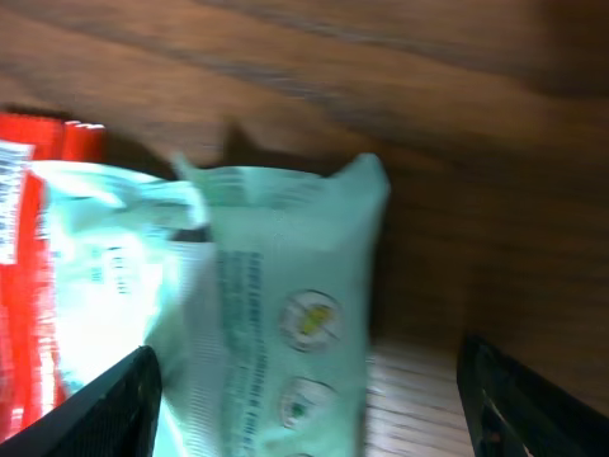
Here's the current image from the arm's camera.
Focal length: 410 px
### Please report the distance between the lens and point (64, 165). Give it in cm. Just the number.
10.4

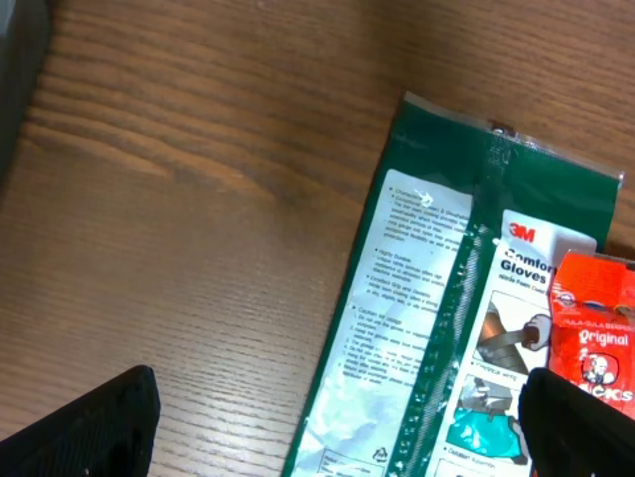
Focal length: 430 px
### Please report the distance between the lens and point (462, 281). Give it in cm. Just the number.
23.4

